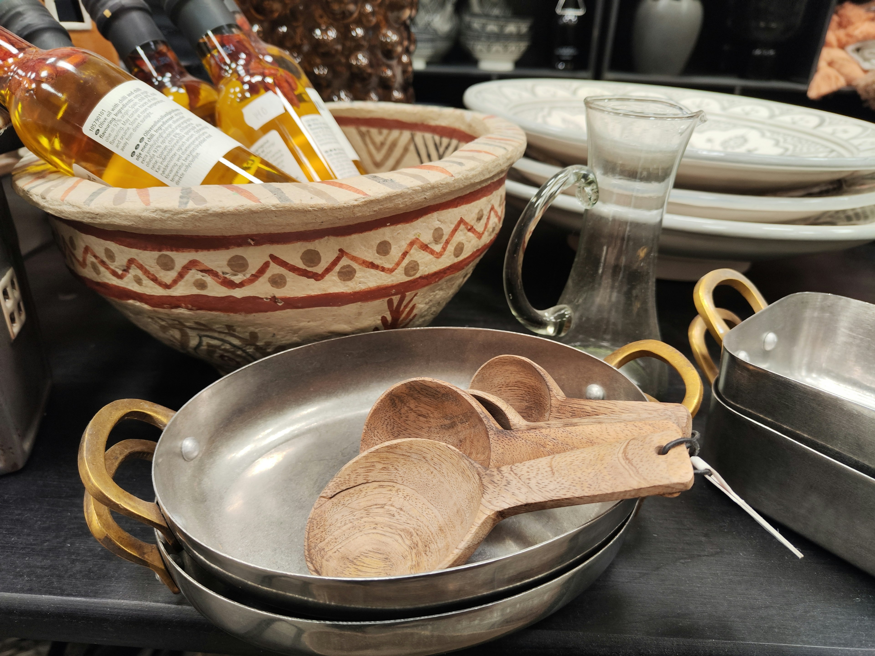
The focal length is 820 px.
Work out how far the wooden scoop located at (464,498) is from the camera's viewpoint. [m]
About 0.350m

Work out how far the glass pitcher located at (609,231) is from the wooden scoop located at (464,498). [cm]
About 21.5cm

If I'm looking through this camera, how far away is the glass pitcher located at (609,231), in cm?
About 49.3cm

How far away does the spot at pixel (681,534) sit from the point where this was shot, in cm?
About 40.5cm

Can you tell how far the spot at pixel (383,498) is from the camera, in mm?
About 361mm

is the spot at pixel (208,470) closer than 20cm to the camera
No

